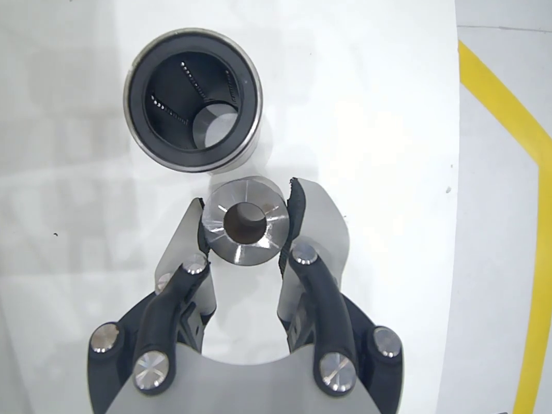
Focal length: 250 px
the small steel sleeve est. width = 3.6 cm.
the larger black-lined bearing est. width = 5.1 cm.
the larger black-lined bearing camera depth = 13.6 cm.
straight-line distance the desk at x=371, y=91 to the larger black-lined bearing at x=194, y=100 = 10.8 cm.
